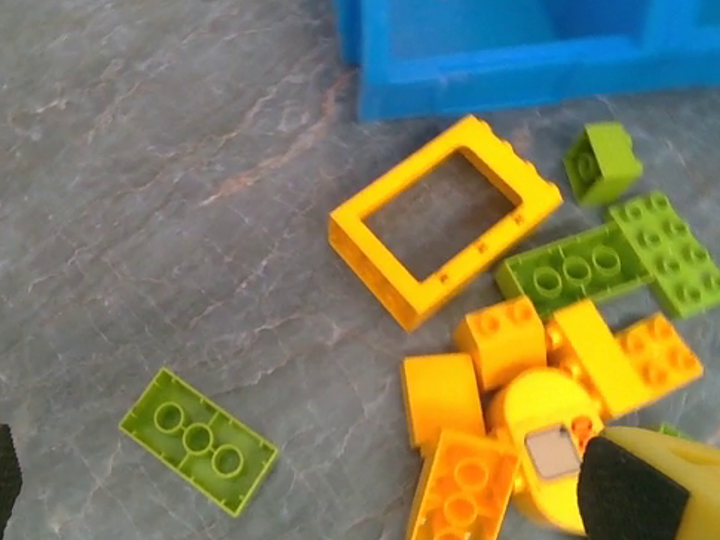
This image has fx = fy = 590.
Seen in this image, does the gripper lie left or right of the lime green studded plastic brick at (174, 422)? Right
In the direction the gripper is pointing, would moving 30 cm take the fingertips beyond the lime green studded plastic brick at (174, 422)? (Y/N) Y
